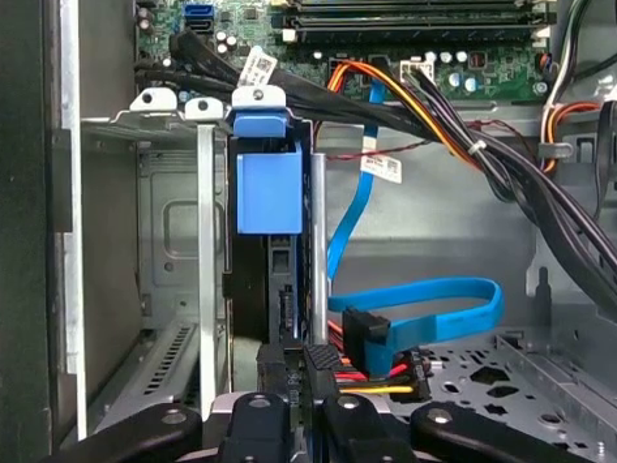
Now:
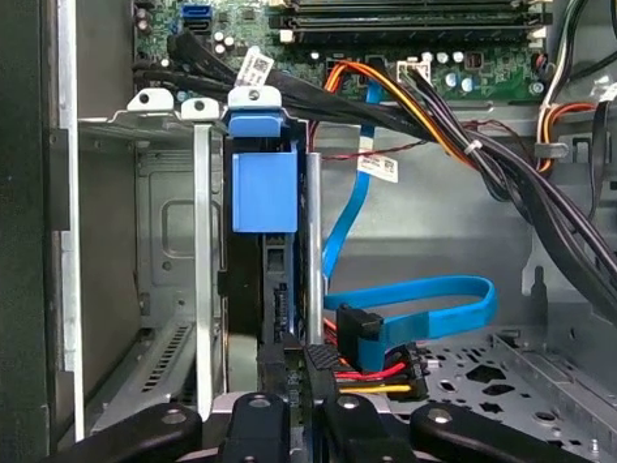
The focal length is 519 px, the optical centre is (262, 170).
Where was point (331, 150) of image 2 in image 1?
[335, 150]
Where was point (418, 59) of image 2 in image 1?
[421, 58]
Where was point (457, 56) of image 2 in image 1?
[460, 56]
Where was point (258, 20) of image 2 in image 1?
[261, 19]
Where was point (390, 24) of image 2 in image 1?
[394, 23]
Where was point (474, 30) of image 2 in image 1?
[478, 30]
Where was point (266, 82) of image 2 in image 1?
[269, 82]
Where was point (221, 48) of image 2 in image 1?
[223, 48]
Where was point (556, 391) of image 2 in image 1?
[561, 393]
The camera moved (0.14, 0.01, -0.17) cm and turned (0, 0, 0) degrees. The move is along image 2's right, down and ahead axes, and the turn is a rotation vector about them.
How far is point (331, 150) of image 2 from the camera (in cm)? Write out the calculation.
Match in image 1: (335, 150)
Lens distortion: small
Without the rotation = (335, 150) rotated by (0, 0, 0) degrees = (335, 150)
Disparity in x = 335 − 331 = 4 px, too small to triangulate
Depth ≈ 31.9 cm
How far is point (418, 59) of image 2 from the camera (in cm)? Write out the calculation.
Match in image 1: (421, 58)
Lens distortion: small
Without the rotation = (421, 58) rotated by (0, 0, 0) degrees = (421, 58)
Disparity in x = 421 − 418 = 3 px, too small to triangulate
Depth ≈ 30.0 cm
